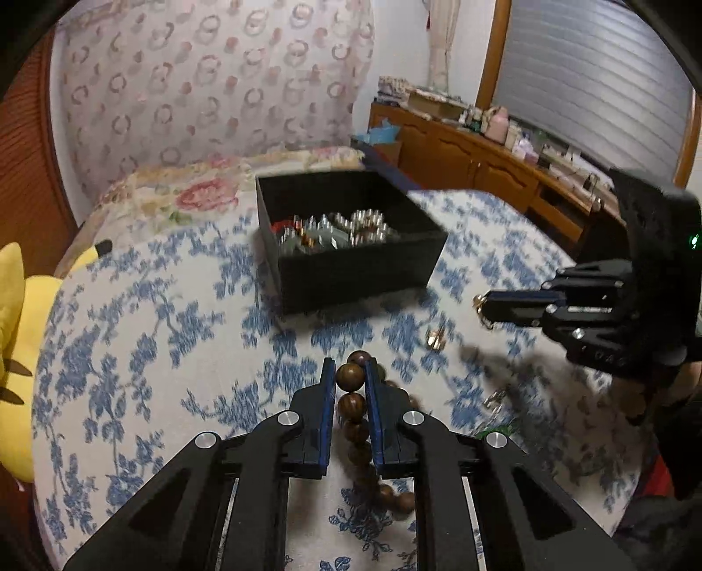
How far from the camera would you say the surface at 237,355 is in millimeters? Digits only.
165
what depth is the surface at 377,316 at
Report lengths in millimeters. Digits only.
203
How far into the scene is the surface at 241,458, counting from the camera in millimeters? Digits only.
65
